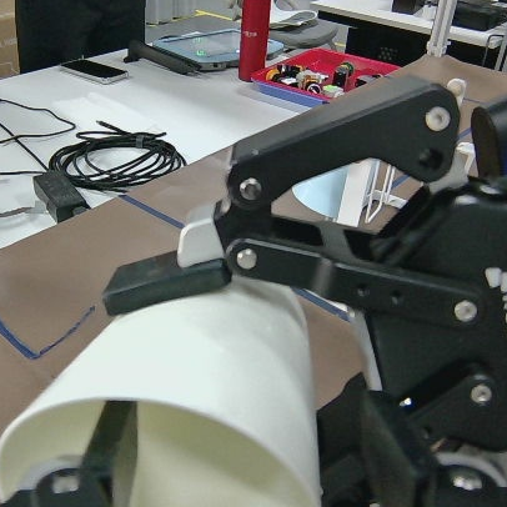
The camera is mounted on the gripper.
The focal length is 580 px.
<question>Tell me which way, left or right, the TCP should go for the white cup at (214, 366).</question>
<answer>Left.</answer>
